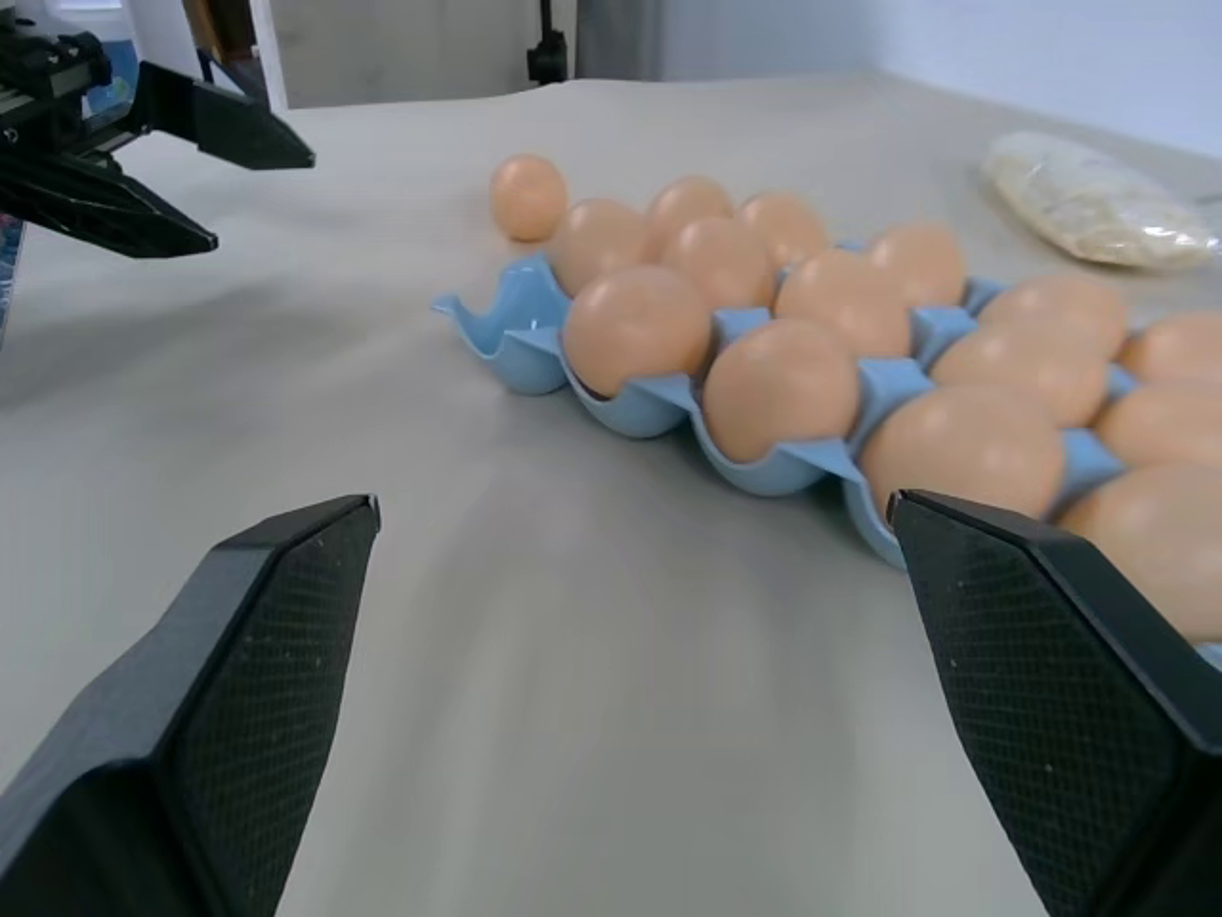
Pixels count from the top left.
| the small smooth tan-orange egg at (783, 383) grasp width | 4.4 cm. |
